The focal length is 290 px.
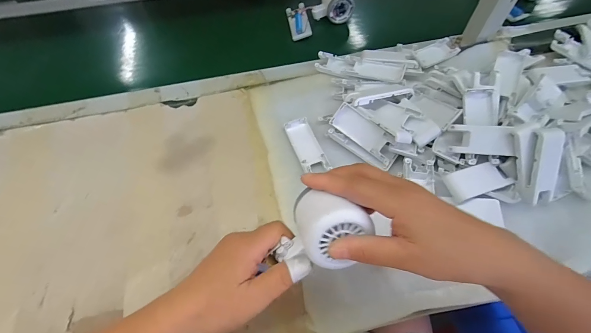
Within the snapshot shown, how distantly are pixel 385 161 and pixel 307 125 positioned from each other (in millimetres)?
133

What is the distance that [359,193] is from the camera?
0.708 ft

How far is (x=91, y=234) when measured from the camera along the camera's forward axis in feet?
1.247

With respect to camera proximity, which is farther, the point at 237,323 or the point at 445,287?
the point at 445,287

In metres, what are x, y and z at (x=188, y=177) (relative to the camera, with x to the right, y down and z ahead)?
(-0.157, 0.017, 0.421)

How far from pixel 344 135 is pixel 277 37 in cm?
47.5

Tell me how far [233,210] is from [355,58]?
13.44 inches

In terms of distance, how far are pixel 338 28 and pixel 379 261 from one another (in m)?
0.574

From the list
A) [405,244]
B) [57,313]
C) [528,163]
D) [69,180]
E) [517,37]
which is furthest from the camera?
[517,37]

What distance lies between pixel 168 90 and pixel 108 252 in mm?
287

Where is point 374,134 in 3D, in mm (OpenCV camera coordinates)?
(117, -47, 422)

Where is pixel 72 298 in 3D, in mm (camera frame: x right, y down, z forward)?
(-265, 157, 342)

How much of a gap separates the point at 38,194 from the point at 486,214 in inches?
24.35

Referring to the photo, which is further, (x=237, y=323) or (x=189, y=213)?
(x=189, y=213)

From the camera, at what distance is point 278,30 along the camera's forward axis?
0.771 meters

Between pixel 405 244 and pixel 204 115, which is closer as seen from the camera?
pixel 405 244

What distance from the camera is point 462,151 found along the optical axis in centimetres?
39.6

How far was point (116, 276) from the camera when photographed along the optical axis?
35.4 centimetres

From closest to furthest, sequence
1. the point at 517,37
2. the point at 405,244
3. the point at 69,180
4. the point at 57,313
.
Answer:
the point at 405,244 → the point at 57,313 → the point at 69,180 → the point at 517,37

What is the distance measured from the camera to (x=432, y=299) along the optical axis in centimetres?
34.3

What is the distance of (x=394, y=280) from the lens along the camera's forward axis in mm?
355

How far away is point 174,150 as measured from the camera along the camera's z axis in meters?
0.440

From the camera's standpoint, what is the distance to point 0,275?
1.182 ft
